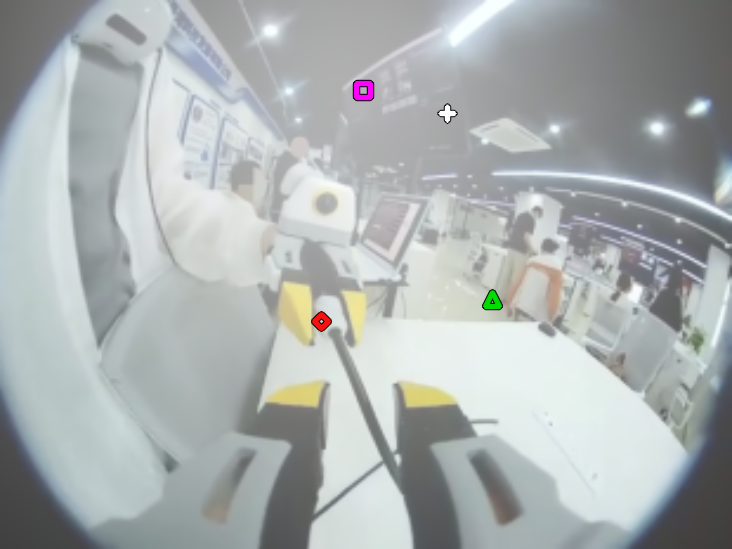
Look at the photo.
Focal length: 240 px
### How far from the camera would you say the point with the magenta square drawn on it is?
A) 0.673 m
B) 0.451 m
A

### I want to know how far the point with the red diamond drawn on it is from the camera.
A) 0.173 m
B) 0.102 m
A

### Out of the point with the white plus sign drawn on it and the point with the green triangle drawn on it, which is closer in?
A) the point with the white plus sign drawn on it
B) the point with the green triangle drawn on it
A

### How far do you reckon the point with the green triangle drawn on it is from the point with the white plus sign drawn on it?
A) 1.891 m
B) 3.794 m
B

